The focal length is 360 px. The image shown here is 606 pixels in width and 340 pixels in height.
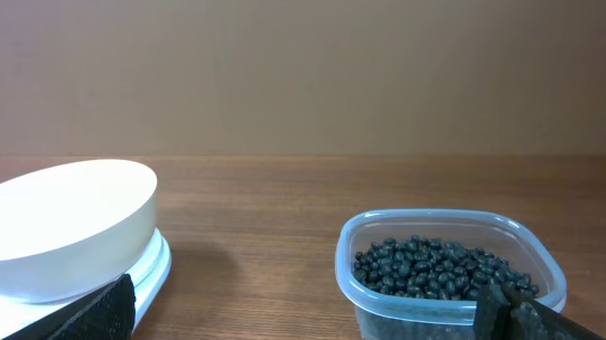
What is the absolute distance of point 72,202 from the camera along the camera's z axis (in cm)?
39.2

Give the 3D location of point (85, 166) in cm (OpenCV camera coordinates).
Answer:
(-23.4, -0.4, 39.4)

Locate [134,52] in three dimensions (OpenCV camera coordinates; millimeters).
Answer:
(-272, -192, 590)

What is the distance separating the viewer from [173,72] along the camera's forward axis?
0.60 meters

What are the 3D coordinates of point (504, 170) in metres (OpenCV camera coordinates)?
(0.310, 0.001, 0.548)

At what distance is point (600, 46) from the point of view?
50.3cm

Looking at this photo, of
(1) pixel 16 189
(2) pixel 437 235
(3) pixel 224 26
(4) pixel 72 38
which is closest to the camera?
(2) pixel 437 235

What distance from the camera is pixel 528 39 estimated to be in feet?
1.68

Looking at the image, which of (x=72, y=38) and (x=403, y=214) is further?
(x=72, y=38)

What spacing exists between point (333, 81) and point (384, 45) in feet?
0.31

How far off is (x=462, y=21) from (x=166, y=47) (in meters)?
0.45

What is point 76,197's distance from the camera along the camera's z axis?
394 millimetres

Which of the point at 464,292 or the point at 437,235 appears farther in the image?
the point at 437,235

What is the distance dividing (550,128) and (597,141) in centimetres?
8.1

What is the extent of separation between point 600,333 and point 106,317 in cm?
36.9

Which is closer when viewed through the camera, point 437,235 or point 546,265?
point 546,265

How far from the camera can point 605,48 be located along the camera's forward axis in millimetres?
504

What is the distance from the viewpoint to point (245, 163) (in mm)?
618

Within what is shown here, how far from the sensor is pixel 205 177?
1.912ft

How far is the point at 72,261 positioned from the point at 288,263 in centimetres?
19.6

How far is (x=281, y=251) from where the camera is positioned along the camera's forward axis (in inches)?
16.04

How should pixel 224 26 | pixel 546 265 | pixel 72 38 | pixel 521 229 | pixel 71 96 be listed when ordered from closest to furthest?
1. pixel 546 265
2. pixel 521 229
3. pixel 224 26
4. pixel 72 38
5. pixel 71 96

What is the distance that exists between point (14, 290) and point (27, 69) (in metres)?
0.51
